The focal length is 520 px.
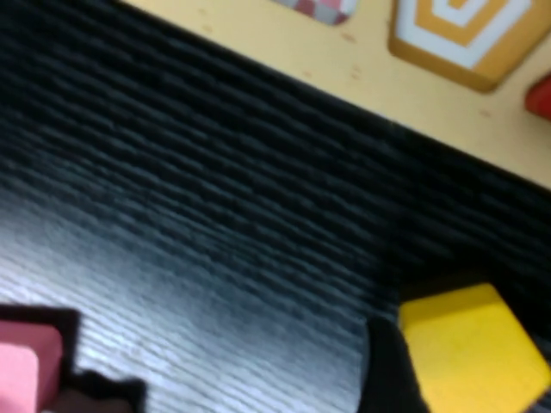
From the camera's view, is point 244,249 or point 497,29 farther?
point 244,249

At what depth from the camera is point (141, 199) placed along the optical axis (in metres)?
0.136

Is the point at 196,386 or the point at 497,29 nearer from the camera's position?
the point at 497,29

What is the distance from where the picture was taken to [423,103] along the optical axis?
117 millimetres

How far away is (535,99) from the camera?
4.30 inches

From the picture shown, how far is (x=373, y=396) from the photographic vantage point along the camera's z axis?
7.9cm

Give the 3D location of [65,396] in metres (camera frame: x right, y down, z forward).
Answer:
(-0.059, 0.053, 0.152)

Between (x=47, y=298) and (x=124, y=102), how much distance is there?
0.200 feet

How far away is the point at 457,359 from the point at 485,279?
2.0 cm

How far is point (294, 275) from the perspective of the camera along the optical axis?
0.135 meters

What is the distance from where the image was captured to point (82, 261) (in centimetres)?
14.4

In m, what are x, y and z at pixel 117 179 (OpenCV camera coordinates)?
(-0.039, -0.009, 0.136)

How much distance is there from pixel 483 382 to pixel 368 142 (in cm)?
6.2

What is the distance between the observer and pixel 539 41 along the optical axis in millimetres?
110

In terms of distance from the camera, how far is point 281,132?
0.126 m

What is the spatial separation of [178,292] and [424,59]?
0.085 m

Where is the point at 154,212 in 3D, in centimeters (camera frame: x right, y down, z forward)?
(-3.0, 0.0, 13.7)

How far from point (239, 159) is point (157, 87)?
0.027 metres

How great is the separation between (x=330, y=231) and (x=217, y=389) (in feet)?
0.187

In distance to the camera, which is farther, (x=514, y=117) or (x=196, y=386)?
(x=196, y=386)

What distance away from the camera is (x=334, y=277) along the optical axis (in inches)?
5.26
